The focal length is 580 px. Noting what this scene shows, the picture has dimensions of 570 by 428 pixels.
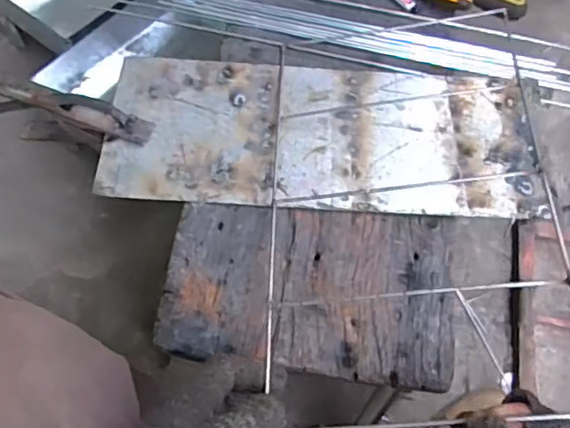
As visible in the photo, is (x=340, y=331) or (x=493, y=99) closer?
(x=340, y=331)

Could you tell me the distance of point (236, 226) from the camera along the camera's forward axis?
52.4cm

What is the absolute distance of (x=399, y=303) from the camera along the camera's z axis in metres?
0.498

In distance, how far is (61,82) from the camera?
91.4 centimetres

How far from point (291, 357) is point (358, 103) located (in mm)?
255

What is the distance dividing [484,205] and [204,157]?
0.265 meters

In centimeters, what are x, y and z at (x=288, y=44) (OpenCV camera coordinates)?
(0.5, -17.9, 60.1)

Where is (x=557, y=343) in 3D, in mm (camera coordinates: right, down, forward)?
(434, 205, 915)

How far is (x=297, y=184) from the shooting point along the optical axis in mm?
539

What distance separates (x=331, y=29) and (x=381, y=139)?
0.136 m

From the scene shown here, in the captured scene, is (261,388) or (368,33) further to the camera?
(368,33)

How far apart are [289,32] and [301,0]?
0.153 feet

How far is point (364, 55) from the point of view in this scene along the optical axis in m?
0.608

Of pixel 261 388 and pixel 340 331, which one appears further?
pixel 340 331

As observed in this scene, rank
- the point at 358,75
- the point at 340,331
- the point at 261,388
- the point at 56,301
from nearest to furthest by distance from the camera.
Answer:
the point at 261,388 < the point at 340,331 < the point at 358,75 < the point at 56,301

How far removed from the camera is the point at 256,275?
0.502 m

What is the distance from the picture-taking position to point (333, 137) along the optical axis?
0.560 metres

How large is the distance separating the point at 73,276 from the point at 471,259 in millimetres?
638

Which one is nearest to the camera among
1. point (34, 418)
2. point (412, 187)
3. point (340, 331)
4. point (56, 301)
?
point (34, 418)

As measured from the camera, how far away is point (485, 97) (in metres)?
0.578

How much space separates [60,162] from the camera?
3.356 ft

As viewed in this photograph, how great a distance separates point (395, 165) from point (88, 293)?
0.567m

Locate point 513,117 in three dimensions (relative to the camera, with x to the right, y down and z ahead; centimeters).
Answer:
(23.2, -9.7, 57.1)
